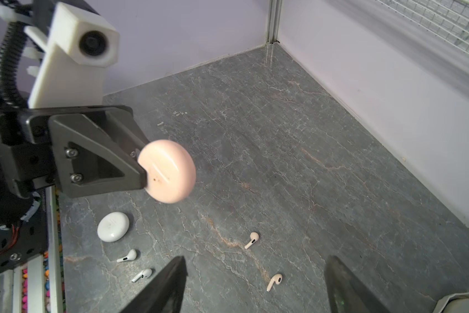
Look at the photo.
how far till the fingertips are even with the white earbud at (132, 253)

Roughly 15.9cm.

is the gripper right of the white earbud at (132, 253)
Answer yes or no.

Yes.

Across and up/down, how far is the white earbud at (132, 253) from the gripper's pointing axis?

Left by 21.2cm, down by 19.0cm.

